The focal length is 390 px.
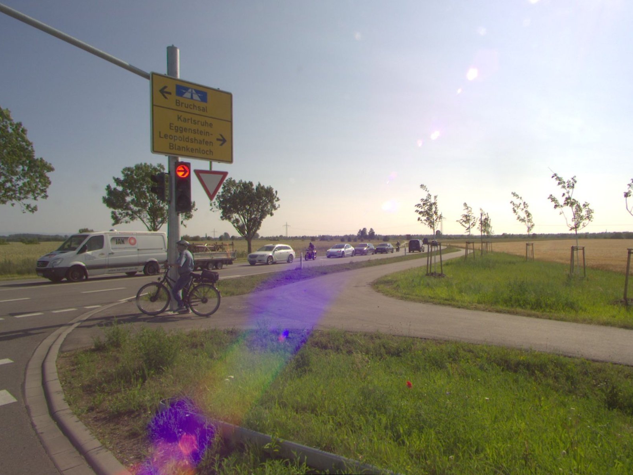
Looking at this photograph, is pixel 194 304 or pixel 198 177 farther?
pixel 198 177

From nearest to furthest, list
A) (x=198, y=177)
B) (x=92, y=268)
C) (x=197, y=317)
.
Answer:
(x=197, y=317) → (x=198, y=177) → (x=92, y=268)

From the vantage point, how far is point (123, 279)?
18.3m

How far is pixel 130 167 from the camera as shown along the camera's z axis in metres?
38.1

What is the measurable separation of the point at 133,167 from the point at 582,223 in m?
37.9

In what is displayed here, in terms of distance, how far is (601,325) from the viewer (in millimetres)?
8753

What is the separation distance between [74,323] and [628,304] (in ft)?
48.4

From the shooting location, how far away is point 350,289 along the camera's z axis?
15366 mm

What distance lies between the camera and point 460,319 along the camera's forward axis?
9.17 m

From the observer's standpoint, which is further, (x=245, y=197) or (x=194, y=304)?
(x=245, y=197)

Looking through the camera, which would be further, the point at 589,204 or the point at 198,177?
the point at 589,204

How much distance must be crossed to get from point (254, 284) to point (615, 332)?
12.0 meters

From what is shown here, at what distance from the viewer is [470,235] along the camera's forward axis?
32366 mm

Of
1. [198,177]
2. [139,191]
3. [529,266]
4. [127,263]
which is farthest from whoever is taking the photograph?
[139,191]

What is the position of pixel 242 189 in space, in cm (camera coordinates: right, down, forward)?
(-898, -561, 4811)

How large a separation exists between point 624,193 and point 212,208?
42.8 meters

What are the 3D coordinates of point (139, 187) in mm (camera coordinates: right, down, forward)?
(-16395, -4481, 36965)

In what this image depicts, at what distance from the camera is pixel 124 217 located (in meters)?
39.2

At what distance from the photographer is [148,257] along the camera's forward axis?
20.8 m

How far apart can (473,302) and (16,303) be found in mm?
12786

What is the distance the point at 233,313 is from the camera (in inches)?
370

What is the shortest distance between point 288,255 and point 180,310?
2278 centimetres

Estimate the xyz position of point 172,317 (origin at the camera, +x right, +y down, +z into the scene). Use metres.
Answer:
(-3.16, 1.69, 8.70)
